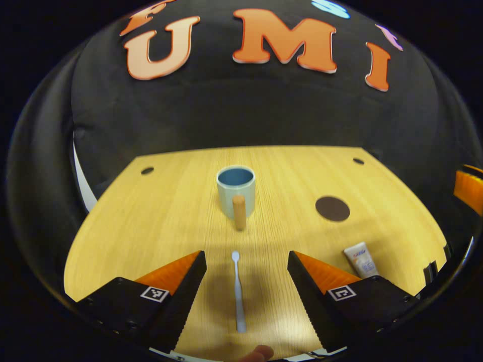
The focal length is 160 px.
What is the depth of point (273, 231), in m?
0.296
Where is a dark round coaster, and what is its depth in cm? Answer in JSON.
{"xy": [332, 207], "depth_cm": 33.6}
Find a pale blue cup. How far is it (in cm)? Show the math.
Pixel: (236, 176)
Opposite edges: (218, 193), (254, 190)
Span in the image = sqrt((254 - 218)^2 + (193 - 190)^2) = 36 px
True span ≈ 7.0 cm
Depth = focal length * true span / span in the image = 160 * 7.0 / 36 = 31.1 cm
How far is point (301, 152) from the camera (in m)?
0.579
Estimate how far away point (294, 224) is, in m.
0.306
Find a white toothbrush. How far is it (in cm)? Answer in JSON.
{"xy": [236, 254], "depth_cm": 25.4}
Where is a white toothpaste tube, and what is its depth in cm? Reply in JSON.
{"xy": [356, 253], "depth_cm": 21.7}
